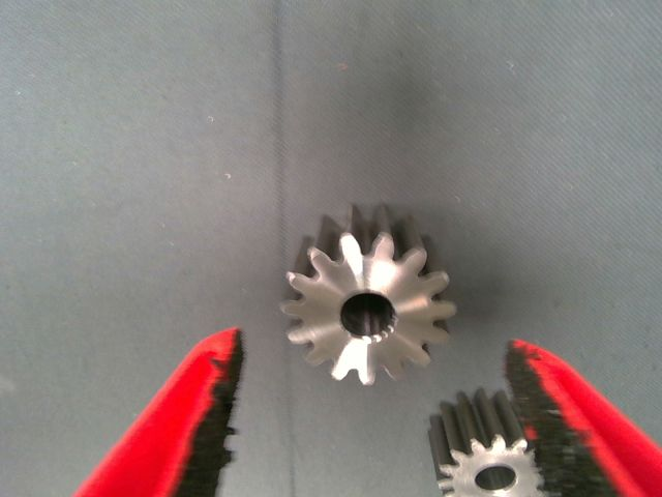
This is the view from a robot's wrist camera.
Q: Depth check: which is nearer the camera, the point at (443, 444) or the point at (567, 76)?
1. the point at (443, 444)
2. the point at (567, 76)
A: 2
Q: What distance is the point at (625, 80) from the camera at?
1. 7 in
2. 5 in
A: 2
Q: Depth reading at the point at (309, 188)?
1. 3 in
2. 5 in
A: 2
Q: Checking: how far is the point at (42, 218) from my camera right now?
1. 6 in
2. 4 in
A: 1
